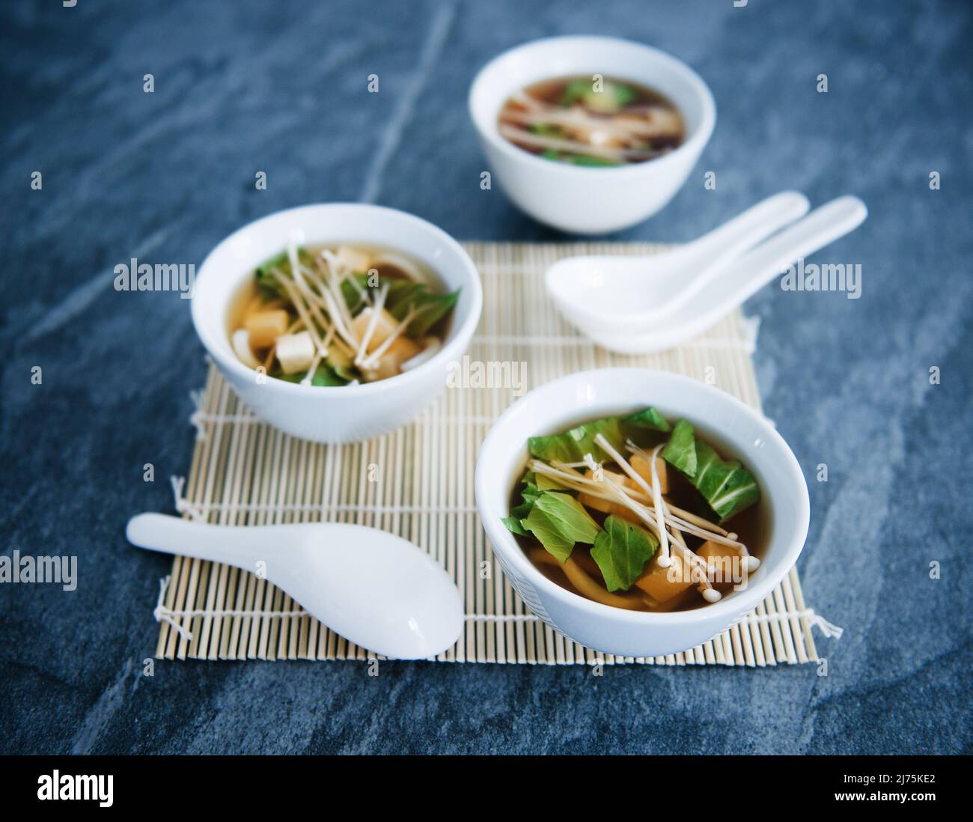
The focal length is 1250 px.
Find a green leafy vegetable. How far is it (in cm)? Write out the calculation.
Location: (590, 430)
Endpoints: (531, 452), (665, 420)
Apparent span = sqrt((665 - 531)^2 + (452 - 420)^2) = 138 px
Real span ≈ 5.2 cm
Depth = focal length * real span / apparent span = 1250 * 5.2 / 138 = 47.1 cm
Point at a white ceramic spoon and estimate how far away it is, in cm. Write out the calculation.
Location: (330, 575)
Endpoints: (135, 516), (461, 619)
Apparent span = sqrt((461 - 135)^2 + (619 - 516)^2) = 342 px
Real span ≈ 12.3 cm
Depth = focal length * real span / apparent span = 1250 * 12.3 / 342 = 45.0 cm
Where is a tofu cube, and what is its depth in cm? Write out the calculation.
Location: (665, 579)
Endpoints: (639, 587), (688, 571)
Apparent span = sqrt((688 - 639)^2 + (587 - 571)^2) = 52 px
Real span ≈ 1.8 cm
Depth = focal length * real span / apparent span = 1250 * 1.8 / 52 = 43.3 cm
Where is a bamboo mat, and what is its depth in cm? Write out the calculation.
Location: (432, 495)
Endpoints: (174, 564), (758, 408)
Apparent span = sqrt((758 - 174)^2 + (564 - 408)^2) = 604 px
Real span ≈ 24.3 cm
Depth = focal length * real span / apparent span = 1250 * 24.3 / 604 = 50.3 cm
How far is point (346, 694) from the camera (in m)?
0.446
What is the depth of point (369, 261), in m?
0.543
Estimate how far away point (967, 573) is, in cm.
49.0
